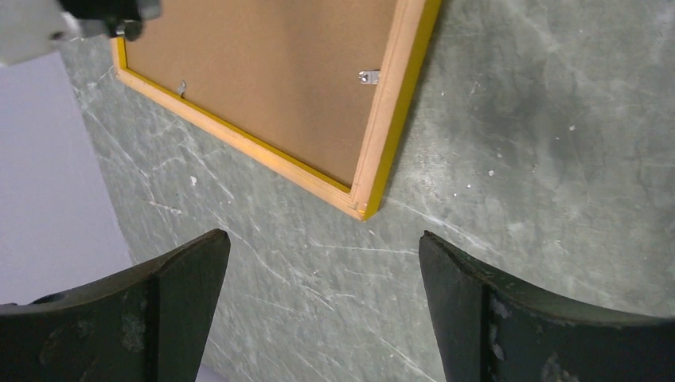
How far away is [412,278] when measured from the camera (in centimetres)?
25.3

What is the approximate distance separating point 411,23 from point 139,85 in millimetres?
304

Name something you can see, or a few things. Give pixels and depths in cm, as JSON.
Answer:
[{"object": "grey marbled table", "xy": [518, 159], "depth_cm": 18.5}]

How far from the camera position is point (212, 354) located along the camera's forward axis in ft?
1.719

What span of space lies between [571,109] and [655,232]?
70 mm

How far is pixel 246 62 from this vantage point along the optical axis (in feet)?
0.874

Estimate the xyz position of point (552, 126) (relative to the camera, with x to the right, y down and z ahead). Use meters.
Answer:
(0.108, -0.033, 0.171)

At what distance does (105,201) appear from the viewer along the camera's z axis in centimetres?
56.1

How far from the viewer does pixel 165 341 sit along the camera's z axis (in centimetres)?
9.3

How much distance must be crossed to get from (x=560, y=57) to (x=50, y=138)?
2.036ft

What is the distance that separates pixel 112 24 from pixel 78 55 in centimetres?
50.2

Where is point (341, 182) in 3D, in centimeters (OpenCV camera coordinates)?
(0.3, -0.8, 24.7)

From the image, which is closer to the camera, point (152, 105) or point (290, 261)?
point (290, 261)

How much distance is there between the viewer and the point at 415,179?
225 mm

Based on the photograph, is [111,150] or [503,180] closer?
[503,180]

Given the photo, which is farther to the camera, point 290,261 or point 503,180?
point 290,261

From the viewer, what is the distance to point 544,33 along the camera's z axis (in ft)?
0.525

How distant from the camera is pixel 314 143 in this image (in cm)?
25.1
